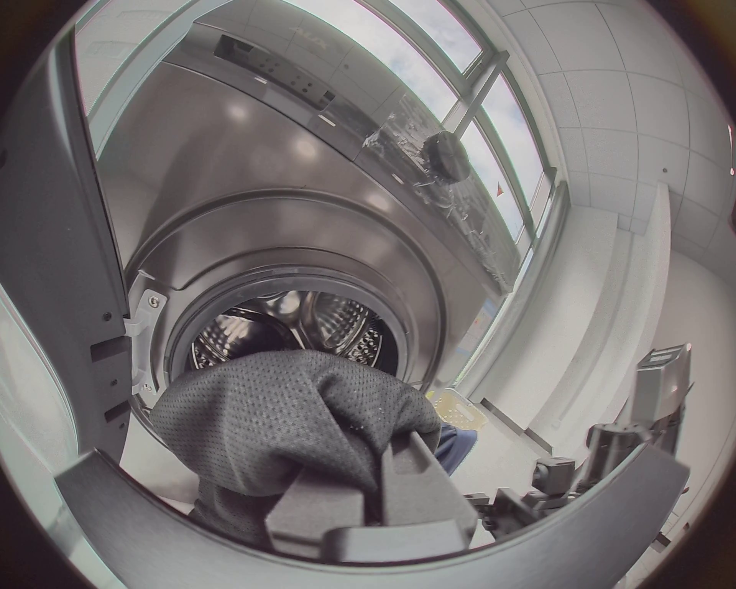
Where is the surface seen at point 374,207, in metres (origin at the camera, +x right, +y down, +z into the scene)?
(0.006, -0.081, 0.177)

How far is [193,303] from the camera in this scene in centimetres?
14.3

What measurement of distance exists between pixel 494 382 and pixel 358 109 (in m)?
2.583

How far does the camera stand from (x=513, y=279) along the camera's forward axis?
0.331 meters

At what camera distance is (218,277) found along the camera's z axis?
0.148m

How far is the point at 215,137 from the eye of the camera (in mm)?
100

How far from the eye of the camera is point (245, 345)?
475 millimetres

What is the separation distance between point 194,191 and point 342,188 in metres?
0.120

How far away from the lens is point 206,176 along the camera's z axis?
0.360ft

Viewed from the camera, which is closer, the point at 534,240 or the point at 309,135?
the point at 309,135

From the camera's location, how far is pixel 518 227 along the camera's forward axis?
1.722 metres

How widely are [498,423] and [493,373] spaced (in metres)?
0.607

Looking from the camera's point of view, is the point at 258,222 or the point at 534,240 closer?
the point at 258,222

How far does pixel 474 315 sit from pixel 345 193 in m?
0.286

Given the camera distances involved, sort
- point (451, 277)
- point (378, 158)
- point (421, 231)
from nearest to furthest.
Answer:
1. point (378, 158)
2. point (421, 231)
3. point (451, 277)

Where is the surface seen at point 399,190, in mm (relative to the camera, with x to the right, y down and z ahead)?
(31, -100, 179)

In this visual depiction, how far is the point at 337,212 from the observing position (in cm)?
17.4

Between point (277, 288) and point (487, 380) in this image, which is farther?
point (487, 380)

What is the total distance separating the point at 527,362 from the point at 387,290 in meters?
2.405

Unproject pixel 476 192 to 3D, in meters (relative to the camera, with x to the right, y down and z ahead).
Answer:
(0.143, -0.134, 0.226)

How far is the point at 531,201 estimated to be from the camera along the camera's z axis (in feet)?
5.619

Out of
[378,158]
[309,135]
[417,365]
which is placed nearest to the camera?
[309,135]

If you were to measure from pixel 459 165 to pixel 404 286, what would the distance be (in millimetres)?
153
